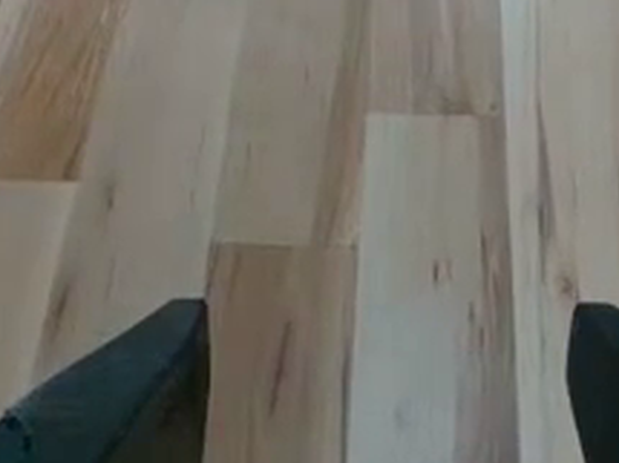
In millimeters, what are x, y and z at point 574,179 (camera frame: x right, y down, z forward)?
(80, -16, 279)

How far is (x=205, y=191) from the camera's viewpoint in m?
0.284

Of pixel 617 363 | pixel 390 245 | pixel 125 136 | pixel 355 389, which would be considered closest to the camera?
pixel 617 363

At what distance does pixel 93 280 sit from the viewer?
270mm

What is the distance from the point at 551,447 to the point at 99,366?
180 millimetres

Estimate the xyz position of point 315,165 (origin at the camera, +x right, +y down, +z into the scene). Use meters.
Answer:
(0.002, -0.021, 0.287)

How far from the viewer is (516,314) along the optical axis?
25.9 centimetres

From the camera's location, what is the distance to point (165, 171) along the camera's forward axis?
11.34 inches

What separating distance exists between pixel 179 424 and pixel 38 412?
1.6cm

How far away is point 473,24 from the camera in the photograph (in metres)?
0.312

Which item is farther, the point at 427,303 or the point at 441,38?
the point at 441,38

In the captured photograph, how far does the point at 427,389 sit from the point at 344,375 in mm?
23

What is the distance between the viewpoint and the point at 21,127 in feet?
0.981

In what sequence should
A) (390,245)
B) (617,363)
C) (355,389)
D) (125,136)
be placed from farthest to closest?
(125,136) → (390,245) → (355,389) → (617,363)

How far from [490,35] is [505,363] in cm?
11.6

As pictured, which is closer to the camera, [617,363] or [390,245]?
[617,363]

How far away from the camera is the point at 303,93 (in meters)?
0.300

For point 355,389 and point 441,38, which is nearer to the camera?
point 355,389

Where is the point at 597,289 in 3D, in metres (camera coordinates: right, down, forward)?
(0.081, 0.016, 0.262)

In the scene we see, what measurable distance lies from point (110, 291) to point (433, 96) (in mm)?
117

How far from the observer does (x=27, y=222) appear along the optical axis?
0.923 ft

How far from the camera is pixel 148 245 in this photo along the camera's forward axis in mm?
276

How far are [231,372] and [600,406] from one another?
0.545ft
